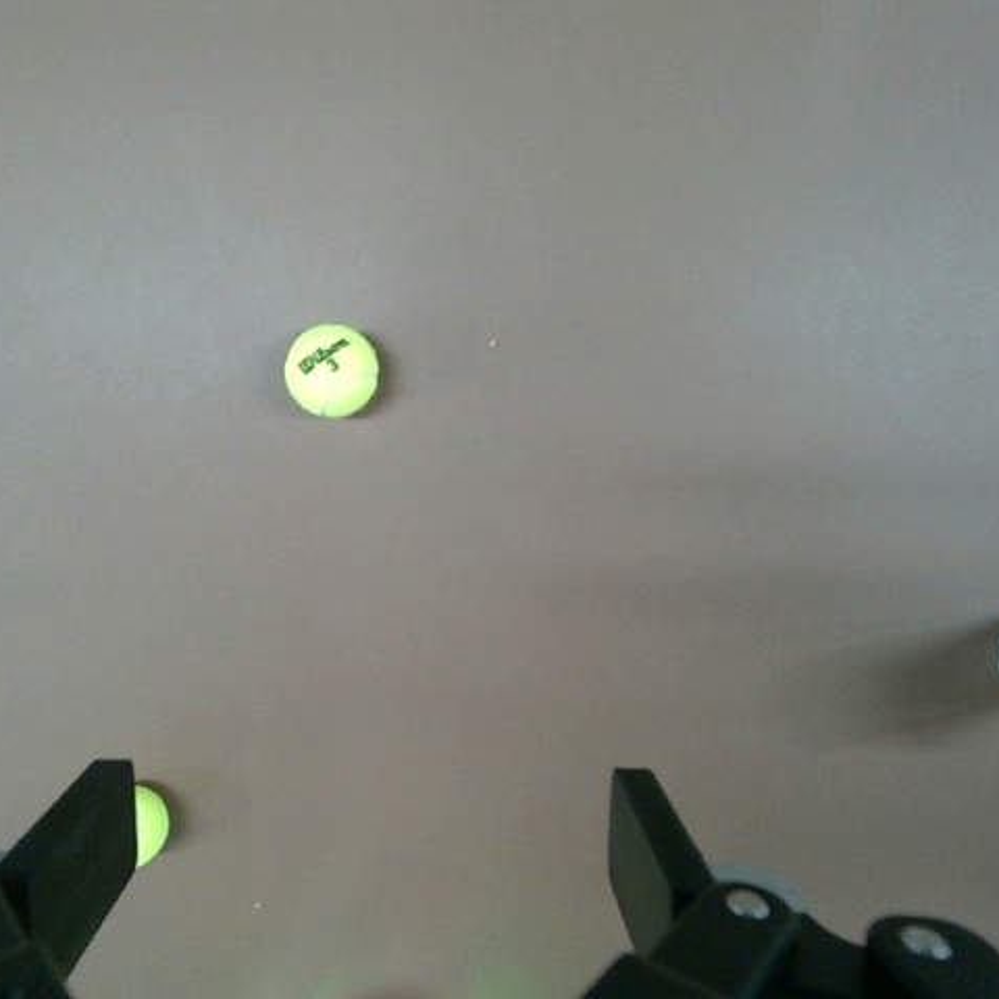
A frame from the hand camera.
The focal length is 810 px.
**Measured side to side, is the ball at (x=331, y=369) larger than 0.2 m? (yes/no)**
no

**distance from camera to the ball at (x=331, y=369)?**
0.575 m

